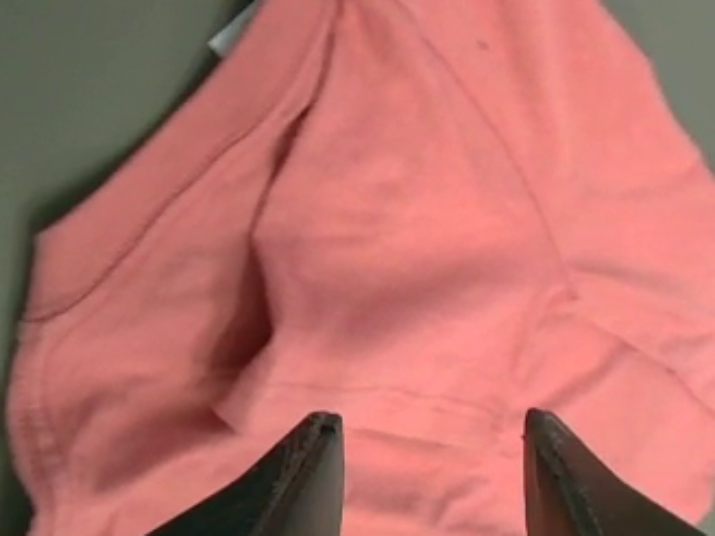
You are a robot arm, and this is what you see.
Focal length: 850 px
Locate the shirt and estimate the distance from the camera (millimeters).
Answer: x=437, y=214, 344 mm
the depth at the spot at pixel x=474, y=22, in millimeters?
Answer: 328 mm
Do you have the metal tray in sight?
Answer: no
